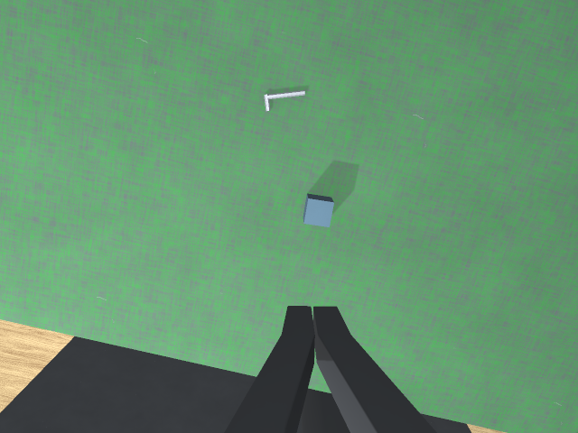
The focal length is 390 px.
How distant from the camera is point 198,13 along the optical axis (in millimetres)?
291

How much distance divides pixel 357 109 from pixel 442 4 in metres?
0.097

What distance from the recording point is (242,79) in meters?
0.303

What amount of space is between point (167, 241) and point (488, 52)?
0.984 ft

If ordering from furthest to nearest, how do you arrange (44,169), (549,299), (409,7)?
(549,299)
(44,169)
(409,7)

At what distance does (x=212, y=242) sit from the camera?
33.6cm

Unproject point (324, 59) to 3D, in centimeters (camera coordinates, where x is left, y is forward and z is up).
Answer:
(-2.8, 29.9, 12.2)

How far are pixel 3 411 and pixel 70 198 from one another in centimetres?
54.4

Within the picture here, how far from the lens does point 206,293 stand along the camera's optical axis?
34.8cm

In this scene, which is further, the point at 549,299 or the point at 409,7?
the point at 549,299

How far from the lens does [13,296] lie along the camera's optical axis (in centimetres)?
34.8

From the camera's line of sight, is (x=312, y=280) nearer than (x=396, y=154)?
No

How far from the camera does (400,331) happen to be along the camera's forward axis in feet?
1.175

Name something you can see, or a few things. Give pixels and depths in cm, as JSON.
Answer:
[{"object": "block", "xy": [318, 210], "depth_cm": 30.8}, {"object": "hex key", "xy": [280, 96], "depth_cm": 30.3}]

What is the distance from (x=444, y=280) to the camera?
0.346 m

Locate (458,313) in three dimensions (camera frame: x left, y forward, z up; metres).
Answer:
(-0.154, 0.354, -0.089)

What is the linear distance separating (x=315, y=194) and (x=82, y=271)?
0.709 feet

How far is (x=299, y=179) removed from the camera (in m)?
0.323
